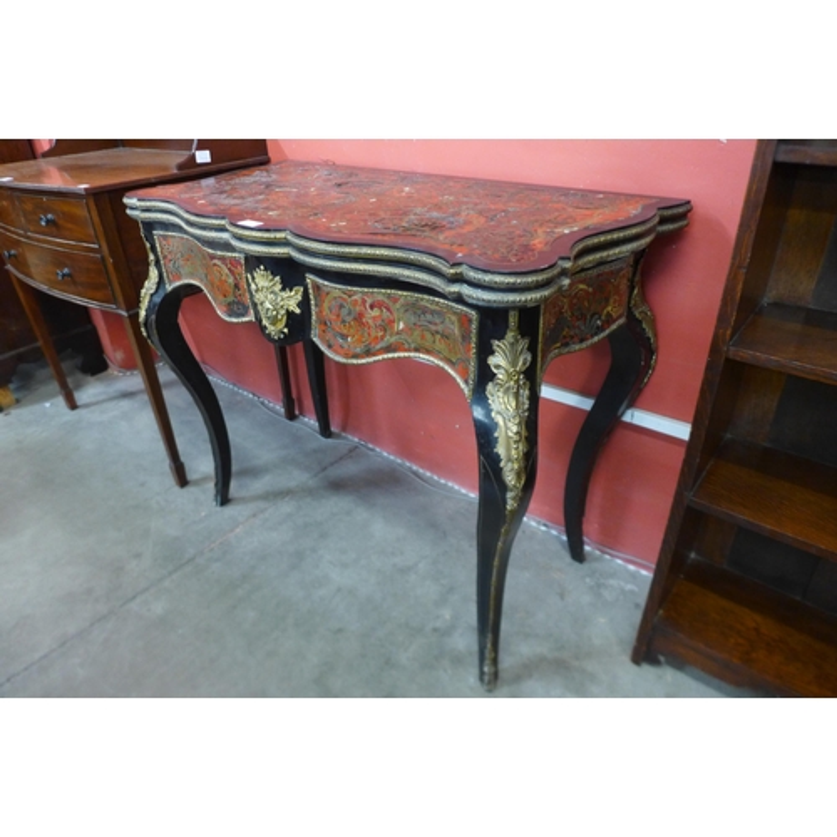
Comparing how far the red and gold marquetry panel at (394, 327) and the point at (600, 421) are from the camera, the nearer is the red and gold marquetry panel at (394, 327).
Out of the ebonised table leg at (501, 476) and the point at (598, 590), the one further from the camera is the point at (598, 590).
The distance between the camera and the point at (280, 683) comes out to 170 centimetres.
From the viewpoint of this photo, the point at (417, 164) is 186 centimetres away.
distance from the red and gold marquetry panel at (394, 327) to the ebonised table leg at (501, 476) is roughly 32 centimetres
